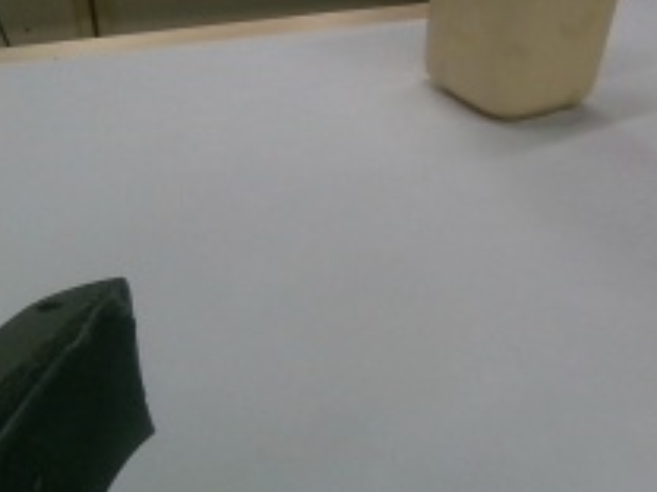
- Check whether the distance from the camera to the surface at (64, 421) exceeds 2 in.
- yes
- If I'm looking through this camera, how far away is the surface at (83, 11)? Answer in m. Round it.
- 1.44 m
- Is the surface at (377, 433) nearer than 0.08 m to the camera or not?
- no
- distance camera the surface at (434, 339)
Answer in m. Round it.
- 0.22 m
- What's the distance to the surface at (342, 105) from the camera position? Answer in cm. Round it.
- 38 cm
